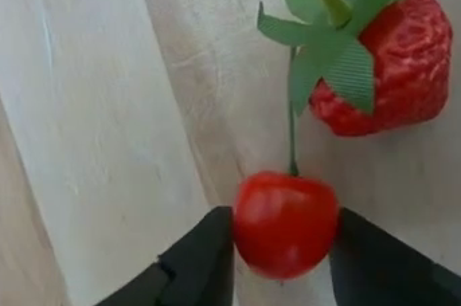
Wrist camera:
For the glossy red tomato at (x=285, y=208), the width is 2 cm.
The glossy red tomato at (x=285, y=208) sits 9 cm from the camera.
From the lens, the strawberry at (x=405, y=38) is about 8 cm away.
